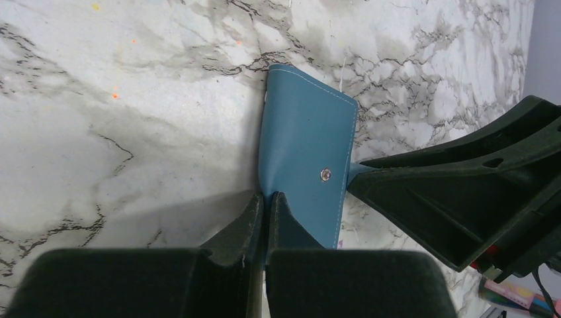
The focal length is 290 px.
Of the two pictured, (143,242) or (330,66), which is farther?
(330,66)

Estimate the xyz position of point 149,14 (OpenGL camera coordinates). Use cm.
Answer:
(-5.5, 6.0, -11.6)

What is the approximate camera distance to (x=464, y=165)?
0.158m

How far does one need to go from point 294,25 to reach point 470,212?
149 mm

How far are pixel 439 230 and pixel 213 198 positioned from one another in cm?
13.7

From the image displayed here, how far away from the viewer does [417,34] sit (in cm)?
26.5

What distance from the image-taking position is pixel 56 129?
0.100m

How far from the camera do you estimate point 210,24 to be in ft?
0.438

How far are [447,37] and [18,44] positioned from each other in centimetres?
35.7

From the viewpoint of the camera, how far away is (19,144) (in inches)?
3.72

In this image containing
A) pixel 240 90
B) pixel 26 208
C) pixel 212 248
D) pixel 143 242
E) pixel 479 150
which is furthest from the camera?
pixel 479 150

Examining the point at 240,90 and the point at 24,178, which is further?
the point at 240,90

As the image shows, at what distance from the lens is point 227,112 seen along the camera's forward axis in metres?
0.144

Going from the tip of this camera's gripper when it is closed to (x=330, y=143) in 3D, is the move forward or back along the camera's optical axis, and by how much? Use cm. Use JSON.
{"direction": "forward", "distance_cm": 2.5}

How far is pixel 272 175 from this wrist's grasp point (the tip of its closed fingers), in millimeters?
13

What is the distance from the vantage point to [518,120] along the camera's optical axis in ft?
0.559

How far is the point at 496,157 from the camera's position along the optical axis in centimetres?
15.1

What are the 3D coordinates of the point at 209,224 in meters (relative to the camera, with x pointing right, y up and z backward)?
(-0.037, -0.031, -0.143)

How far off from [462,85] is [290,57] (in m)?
0.286

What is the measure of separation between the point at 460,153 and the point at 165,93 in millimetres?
179

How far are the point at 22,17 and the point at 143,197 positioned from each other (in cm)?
7.3

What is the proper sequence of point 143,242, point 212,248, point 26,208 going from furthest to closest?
point 143,242
point 26,208
point 212,248

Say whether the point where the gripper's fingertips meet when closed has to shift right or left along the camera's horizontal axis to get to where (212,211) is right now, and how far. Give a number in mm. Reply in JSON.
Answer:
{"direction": "left", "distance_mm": 28}

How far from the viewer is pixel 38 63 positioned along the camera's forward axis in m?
0.095

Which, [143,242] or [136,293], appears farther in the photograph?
[143,242]

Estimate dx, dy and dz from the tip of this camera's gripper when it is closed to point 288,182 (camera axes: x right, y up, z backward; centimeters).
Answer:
(1.0, 0.8, -0.4)

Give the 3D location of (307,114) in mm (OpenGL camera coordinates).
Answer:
(13, 26, -160)
